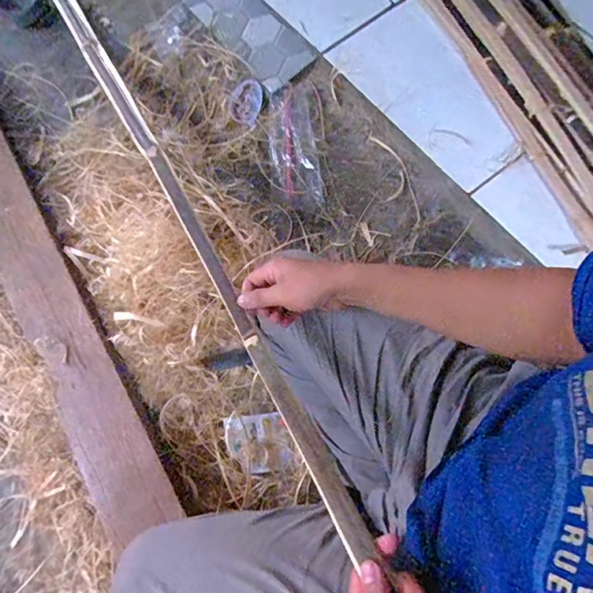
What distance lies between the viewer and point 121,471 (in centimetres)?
61.7

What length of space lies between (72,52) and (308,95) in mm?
520

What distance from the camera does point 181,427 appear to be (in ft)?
2.24

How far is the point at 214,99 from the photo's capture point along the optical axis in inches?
34.59

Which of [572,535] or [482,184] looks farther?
[482,184]

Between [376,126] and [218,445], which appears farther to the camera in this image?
[376,126]

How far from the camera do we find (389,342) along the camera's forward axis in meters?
0.53

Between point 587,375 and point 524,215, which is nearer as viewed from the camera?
point 587,375

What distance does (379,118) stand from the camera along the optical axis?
81.5cm

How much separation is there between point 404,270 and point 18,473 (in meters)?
0.65

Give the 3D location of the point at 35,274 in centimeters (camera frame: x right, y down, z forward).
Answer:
(-42.2, -3.5, 72.3)

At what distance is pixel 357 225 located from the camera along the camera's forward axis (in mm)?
786

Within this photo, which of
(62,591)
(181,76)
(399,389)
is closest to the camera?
(399,389)

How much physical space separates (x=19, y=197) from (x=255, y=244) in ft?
1.39

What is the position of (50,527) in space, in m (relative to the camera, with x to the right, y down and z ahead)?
(-0.360, 0.339, 0.654)

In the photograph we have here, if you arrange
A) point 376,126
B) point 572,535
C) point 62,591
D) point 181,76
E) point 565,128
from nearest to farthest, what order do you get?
1. point 572,535
2. point 62,591
3. point 565,128
4. point 376,126
5. point 181,76

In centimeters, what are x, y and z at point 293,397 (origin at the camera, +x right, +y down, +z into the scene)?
(-0.4, 14.5, 64.4)

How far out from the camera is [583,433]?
0.30 metres

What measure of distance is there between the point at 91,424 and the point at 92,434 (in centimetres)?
1.4

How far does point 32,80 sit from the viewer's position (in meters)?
0.93

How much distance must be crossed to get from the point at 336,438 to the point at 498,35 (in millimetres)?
738

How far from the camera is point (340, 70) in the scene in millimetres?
842

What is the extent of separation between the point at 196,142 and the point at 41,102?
1.151ft
